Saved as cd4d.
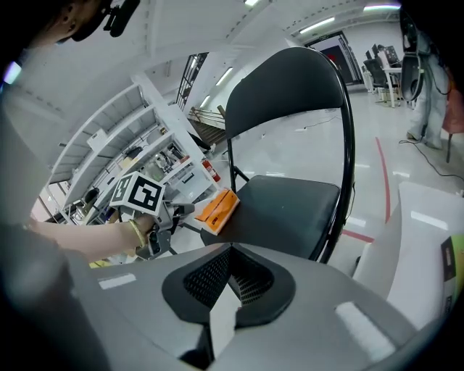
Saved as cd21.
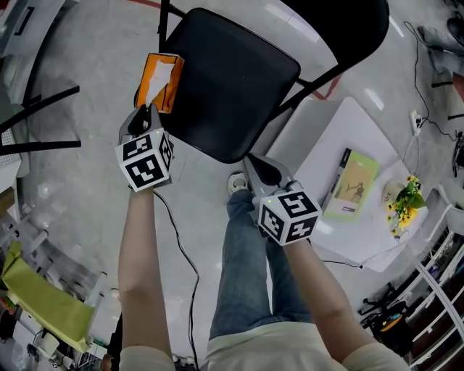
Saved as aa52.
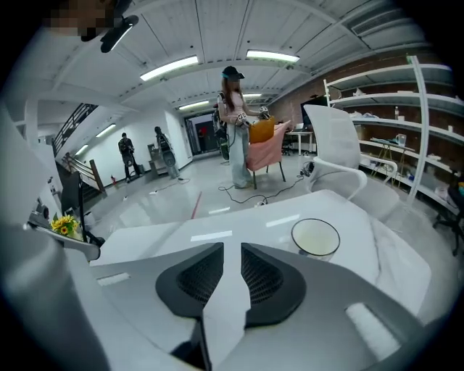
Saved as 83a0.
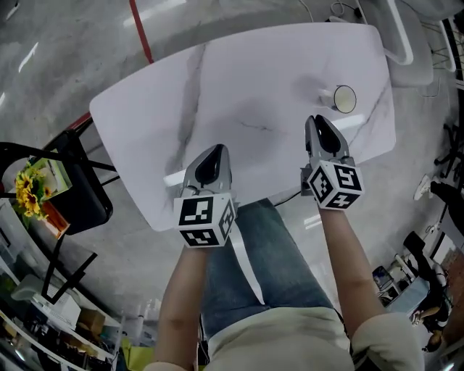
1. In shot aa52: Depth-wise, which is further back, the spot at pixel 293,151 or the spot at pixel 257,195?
spot at pixel 293,151
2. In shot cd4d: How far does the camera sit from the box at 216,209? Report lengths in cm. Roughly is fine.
36
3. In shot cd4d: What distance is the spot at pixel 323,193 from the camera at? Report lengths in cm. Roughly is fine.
26
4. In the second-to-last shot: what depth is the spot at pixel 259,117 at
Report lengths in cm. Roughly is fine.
121
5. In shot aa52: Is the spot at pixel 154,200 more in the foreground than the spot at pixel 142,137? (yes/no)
yes
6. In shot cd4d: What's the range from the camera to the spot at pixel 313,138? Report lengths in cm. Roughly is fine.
129
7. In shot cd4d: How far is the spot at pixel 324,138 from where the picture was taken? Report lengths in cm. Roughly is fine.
114
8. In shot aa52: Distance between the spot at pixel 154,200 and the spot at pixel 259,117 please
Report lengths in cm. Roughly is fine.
217
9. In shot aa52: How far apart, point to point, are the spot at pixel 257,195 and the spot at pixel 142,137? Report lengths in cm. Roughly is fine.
463
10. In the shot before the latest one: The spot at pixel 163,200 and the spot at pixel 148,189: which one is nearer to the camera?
spot at pixel 163,200
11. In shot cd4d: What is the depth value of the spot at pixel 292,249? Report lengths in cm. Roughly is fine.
20
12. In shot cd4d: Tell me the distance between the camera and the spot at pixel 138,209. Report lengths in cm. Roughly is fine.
14
